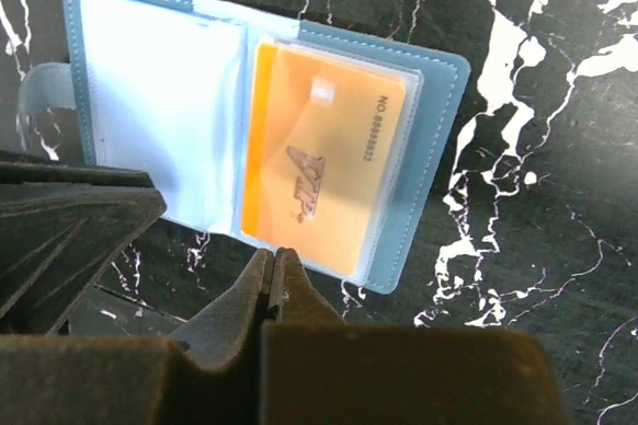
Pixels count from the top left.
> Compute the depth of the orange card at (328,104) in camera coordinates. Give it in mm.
I'd say 169 mm.
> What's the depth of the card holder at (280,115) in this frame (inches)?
About 7.0 in from the camera.
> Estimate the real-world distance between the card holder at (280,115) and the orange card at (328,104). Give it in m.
Best guess: 0.019 m.
